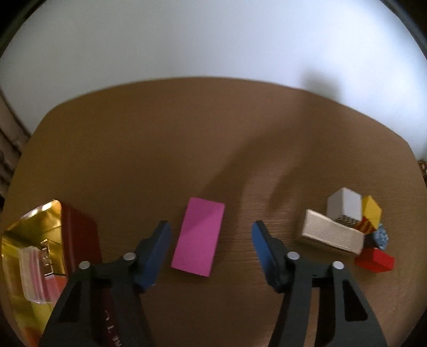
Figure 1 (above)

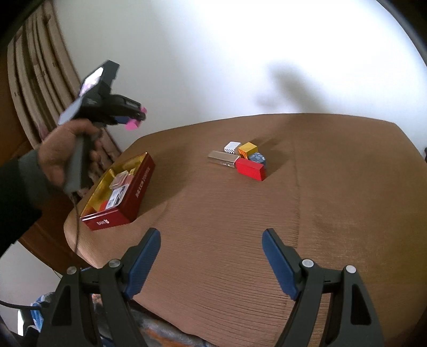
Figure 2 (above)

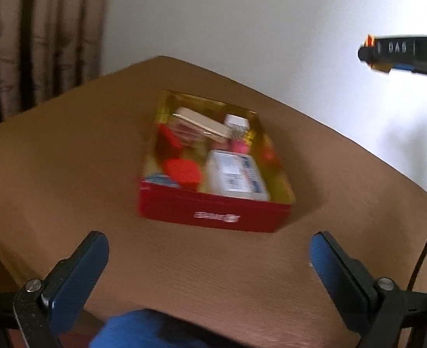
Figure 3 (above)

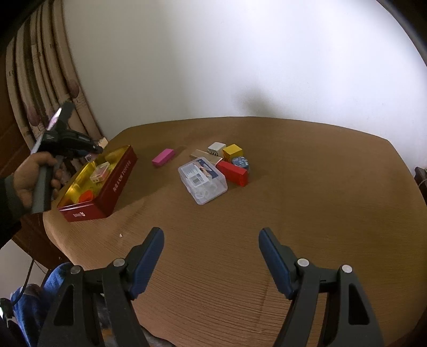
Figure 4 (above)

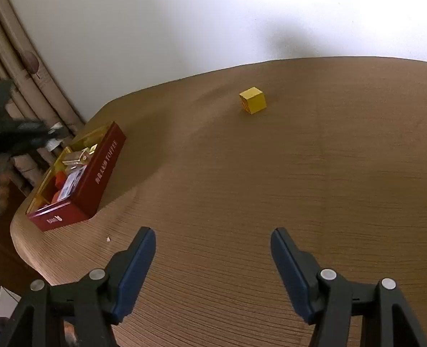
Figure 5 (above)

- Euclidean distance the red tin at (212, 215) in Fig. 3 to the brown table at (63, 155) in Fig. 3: 9 inches.
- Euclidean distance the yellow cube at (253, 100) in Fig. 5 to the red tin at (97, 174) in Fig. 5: 12 inches.
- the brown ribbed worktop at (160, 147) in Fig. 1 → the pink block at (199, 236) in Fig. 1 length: 5 inches.
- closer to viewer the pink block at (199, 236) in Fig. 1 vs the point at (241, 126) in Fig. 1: The pink block at (199, 236) in Fig. 1.
